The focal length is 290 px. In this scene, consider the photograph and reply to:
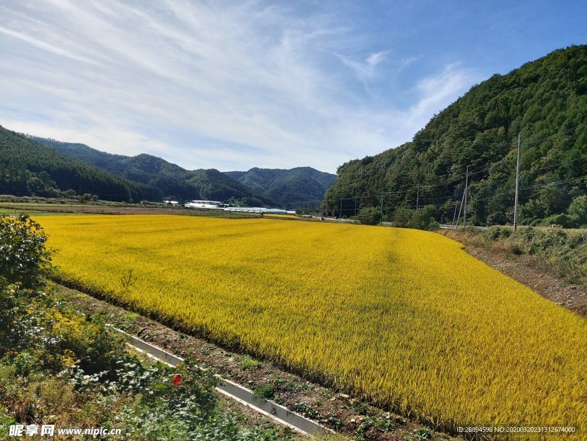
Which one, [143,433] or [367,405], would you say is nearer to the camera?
[143,433]

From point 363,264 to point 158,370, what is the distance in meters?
12.2

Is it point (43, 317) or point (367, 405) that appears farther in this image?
point (43, 317)

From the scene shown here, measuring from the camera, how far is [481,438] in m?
3.82

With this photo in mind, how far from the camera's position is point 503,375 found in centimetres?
489

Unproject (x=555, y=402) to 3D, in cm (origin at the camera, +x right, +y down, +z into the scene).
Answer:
(379, 263, 418)

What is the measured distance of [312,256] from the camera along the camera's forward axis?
54.5ft

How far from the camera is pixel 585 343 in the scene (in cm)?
659

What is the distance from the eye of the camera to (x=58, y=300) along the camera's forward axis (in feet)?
19.5

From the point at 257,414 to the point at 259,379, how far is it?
813 millimetres

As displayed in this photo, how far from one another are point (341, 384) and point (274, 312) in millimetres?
2964

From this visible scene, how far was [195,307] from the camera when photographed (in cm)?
738

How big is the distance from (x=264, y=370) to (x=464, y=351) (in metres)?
4.02

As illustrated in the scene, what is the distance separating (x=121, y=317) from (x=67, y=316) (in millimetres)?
1363

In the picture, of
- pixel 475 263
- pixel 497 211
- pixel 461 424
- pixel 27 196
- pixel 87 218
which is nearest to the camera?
pixel 461 424

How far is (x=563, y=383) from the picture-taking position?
476 centimetres

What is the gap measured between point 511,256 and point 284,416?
2093 centimetres

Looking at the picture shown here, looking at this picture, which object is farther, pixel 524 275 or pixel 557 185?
pixel 557 185

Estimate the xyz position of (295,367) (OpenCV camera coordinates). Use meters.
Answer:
(0.04, 2.62, 5.15)

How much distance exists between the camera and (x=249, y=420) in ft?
13.0

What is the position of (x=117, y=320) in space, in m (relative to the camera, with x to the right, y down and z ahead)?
(-4.19, 2.37, 6.87)

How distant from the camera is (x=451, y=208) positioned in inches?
2904

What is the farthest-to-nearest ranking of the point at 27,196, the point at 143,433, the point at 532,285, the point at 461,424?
the point at 27,196 → the point at 532,285 → the point at 461,424 → the point at 143,433
